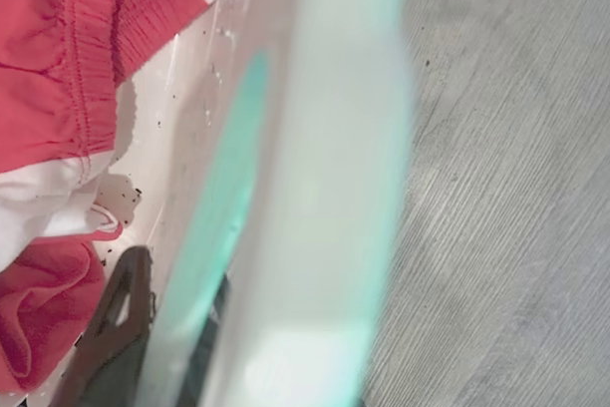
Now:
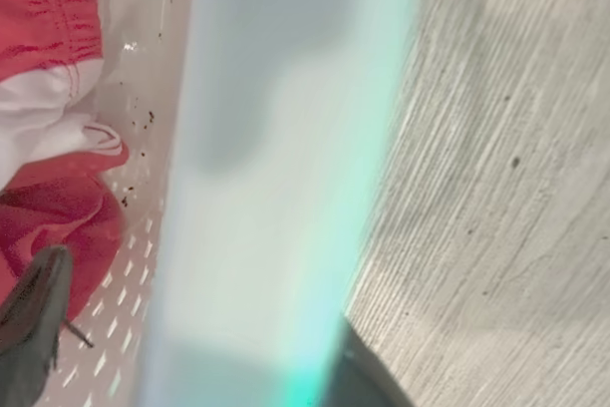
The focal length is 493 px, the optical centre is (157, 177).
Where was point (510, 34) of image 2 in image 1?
out of view
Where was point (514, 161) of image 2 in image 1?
[427, 57]
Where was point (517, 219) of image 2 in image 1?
[428, 91]
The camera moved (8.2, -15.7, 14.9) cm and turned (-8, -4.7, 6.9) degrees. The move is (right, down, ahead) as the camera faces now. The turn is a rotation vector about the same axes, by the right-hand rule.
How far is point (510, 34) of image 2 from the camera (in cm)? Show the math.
Match in image 1: out of view, so can't triangulate
Depth: about 16.3 cm
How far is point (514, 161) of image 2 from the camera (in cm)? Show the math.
Match in image 1: (427, 57)
Lens distortion: too large to triangulate
Depth: about 17.9 cm
